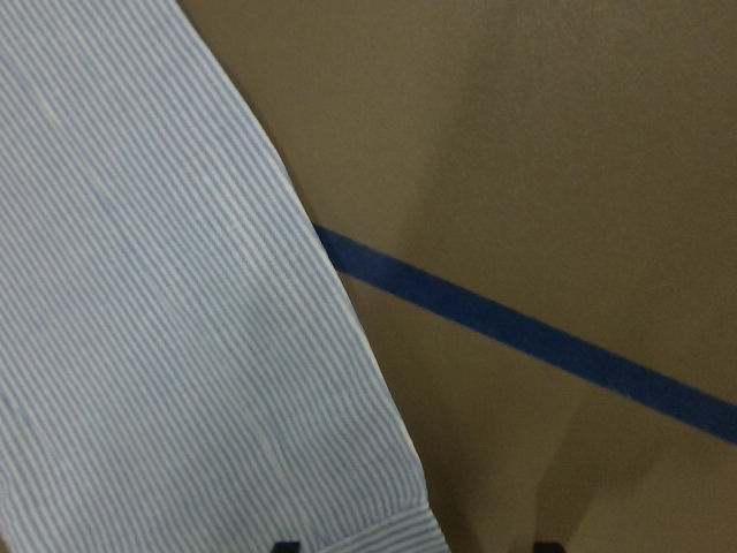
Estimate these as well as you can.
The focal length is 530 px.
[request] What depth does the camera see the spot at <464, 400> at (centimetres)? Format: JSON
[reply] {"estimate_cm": 15.3}
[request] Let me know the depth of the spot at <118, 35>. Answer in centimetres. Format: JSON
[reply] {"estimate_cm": 15.4}
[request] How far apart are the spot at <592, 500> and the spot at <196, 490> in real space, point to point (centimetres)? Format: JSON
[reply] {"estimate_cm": 11.6}
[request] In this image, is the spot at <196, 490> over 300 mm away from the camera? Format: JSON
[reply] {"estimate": false}
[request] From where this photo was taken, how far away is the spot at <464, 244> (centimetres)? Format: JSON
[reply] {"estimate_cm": 14.8}
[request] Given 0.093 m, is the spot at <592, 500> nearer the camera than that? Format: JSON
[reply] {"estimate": false}
